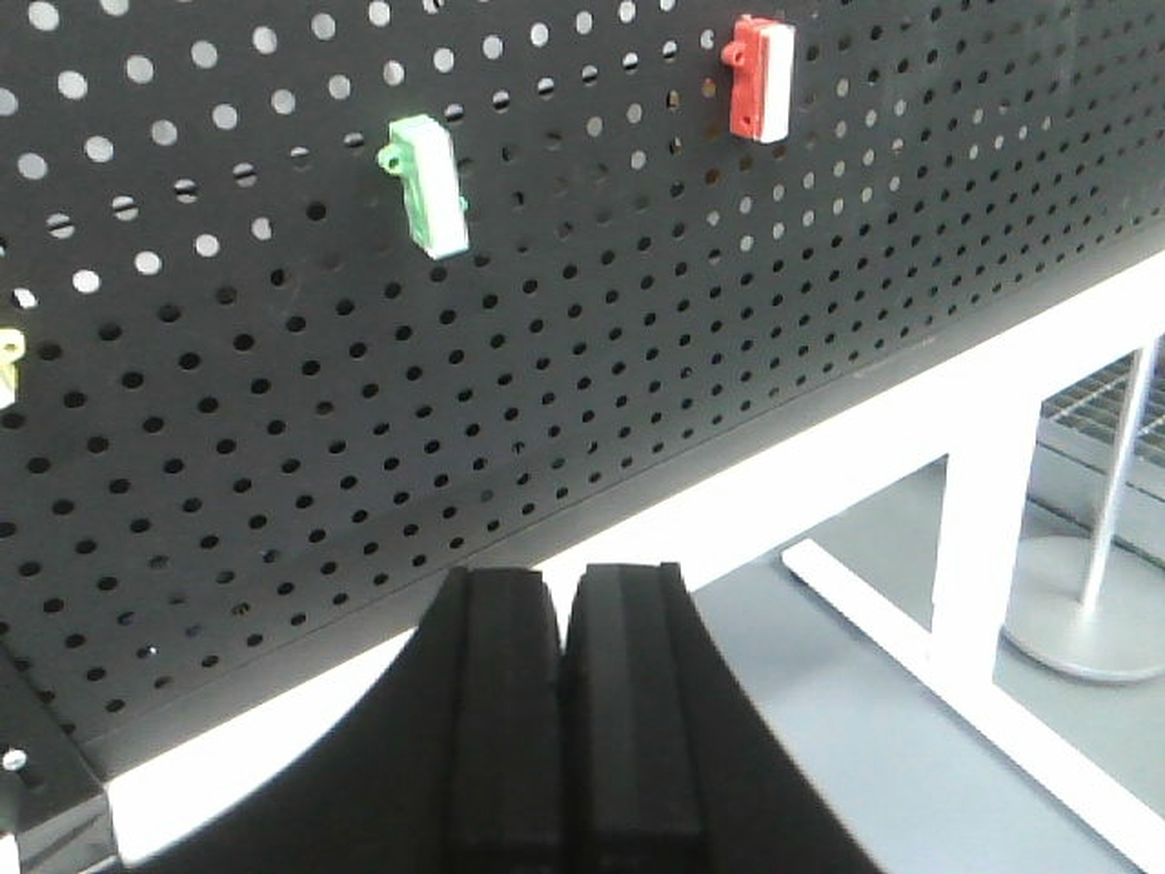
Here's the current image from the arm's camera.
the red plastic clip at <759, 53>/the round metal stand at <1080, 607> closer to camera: red plastic clip
